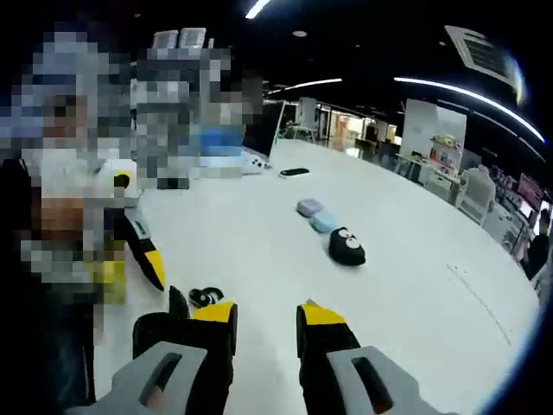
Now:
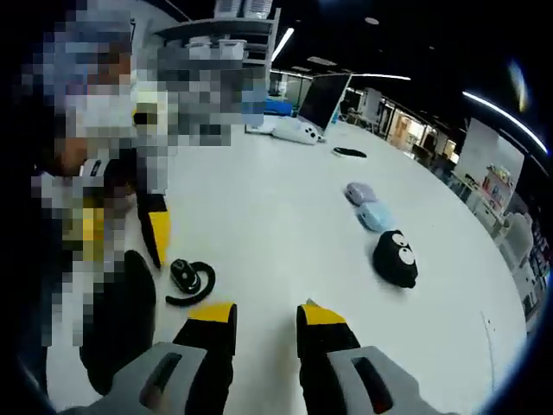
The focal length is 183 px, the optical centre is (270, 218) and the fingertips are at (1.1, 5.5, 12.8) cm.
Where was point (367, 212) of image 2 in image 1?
[317, 220]
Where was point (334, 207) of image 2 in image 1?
[288, 223]
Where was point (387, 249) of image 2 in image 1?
[337, 242]
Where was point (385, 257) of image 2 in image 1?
[337, 248]
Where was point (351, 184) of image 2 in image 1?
[300, 202]
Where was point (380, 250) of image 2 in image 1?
[332, 244]
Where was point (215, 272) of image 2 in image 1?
[221, 291]
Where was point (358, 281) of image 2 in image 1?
[321, 270]
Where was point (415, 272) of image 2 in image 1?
[362, 252]
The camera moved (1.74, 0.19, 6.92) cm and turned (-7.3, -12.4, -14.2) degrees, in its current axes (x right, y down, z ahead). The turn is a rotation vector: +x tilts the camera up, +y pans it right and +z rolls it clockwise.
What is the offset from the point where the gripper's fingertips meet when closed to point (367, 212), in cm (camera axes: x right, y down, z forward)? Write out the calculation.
In image 1: (317, 220)
Lens distortion: small
With the camera's turn undone = (317, 220) rotated by (7.3, 12.4, 14.2) degrees = (363, 214)
Disparity in x = 363 - 367 = -4 px, too small to triangulate
Depth by eye ≈ 22.5 cm
Right of the camera ≈ 13.3 cm
Down from the camera ≈ -0.9 cm
Offset = (right, down, depth) - fingertips = (13.3, -0.9, 22.5) - (1.1, 5.5, 12.8) = (12.2, -6.4, 9.7) cm
Between the fingers? no
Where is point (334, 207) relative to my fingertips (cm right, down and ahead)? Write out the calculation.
In image 1: (288, 223)
Lens distortion: small
With the camera's turn undone = (288, 223) rotated by (7.3, 12.4, 14.2) degrees = (330, 209)
Disparity in x = 330 - 334 = -4 px, too small to triangulate
Depth by eye ≈ 25.3 cm
Right of the camera ≈ 9.4 cm
Down from the camera ≈ -1.7 cm
Offset = (right, down, depth) - fingertips = (9.4, -1.7, 25.3) - (1.1, 5.5, 12.8) = (8.3, -7.2, 12.5) cm
Between the fingers? no
